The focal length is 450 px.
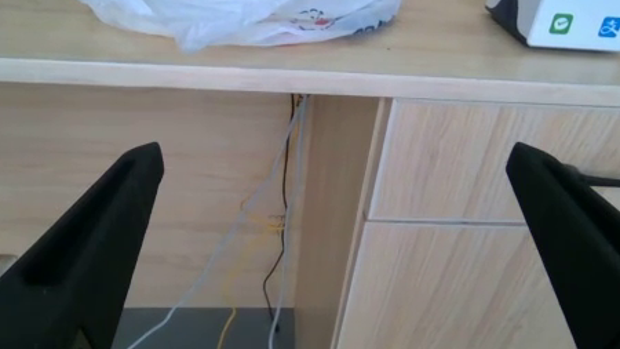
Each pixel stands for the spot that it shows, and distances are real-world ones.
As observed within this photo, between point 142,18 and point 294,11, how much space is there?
112mm

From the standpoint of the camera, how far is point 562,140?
15.72 inches

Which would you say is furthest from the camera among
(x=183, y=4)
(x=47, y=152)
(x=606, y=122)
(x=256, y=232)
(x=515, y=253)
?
(x=256, y=232)

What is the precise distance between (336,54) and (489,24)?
17.1 cm

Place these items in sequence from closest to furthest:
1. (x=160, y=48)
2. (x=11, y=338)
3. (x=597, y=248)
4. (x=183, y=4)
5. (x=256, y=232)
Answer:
(x=11, y=338) → (x=597, y=248) → (x=183, y=4) → (x=160, y=48) → (x=256, y=232)

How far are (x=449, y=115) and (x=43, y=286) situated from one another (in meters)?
0.331

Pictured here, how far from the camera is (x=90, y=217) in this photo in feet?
0.317

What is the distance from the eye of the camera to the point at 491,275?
463 millimetres

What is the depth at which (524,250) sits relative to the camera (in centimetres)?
44.6

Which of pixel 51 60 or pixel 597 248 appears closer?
pixel 597 248

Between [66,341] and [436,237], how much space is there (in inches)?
15.45

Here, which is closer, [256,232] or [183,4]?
[183,4]

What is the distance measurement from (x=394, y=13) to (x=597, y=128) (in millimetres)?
206

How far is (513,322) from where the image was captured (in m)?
0.510

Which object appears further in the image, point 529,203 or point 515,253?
point 515,253

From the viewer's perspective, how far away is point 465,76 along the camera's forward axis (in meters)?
0.349

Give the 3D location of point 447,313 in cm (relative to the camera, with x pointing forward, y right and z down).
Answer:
(49.4, 14.9, 15.3)

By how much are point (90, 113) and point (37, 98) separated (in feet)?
0.305

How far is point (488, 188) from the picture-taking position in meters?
0.405

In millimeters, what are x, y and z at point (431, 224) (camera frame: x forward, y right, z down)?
(422, 112, 46)

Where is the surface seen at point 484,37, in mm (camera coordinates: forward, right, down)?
(396, 152, -120)

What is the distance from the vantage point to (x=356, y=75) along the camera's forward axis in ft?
1.080

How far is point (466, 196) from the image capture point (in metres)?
0.408
